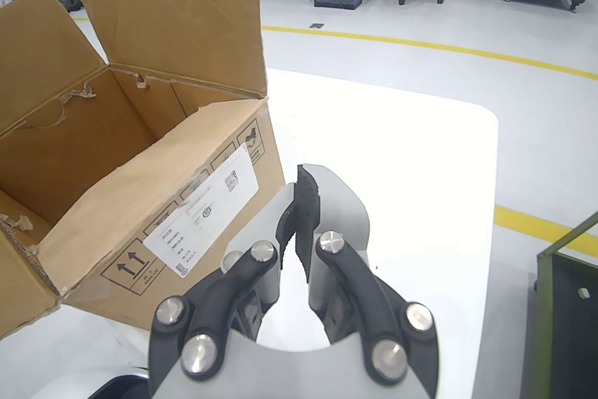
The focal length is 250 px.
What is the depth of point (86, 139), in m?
0.396
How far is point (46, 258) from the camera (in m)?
0.183
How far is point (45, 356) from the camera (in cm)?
82.8
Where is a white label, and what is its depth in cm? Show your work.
Pixel: (201, 212)
Endpoints: (162, 260), (253, 169)
Apparent size = √((253 − 162)² + (260 − 169)²) = 129 px
Real size ≈ 12.3 cm
Distance from the camera = focal length × real size / apparent size = 250 × 12.3 / 129 = 23.8 cm
